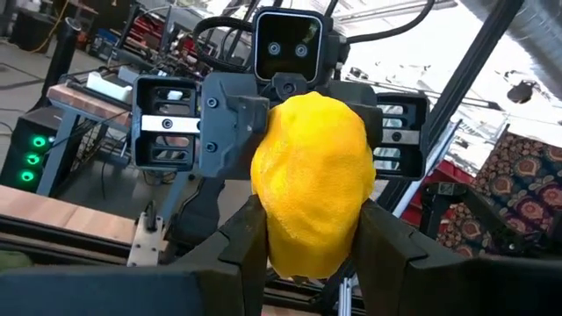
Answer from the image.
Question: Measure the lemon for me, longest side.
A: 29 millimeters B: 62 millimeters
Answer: B: 62 millimeters

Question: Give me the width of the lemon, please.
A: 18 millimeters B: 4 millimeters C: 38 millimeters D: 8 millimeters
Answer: C: 38 millimeters

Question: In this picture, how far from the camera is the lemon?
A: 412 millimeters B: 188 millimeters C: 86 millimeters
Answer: C: 86 millimeters

